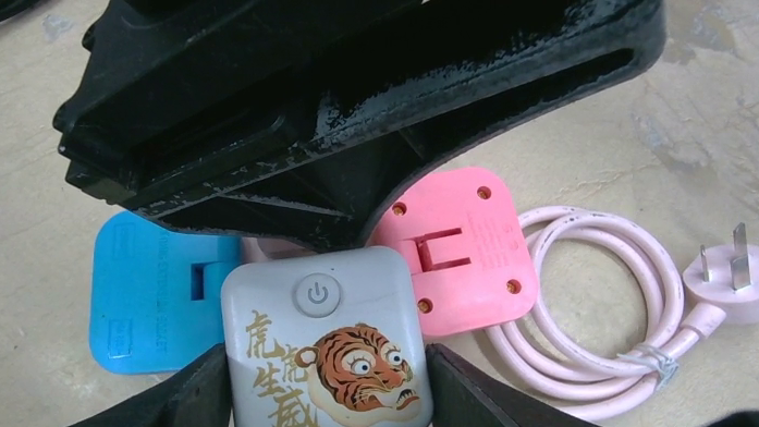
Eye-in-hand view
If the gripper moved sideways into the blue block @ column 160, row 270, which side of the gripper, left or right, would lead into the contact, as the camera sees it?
left
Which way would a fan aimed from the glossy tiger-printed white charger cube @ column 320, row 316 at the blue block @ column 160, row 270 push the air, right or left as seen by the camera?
left
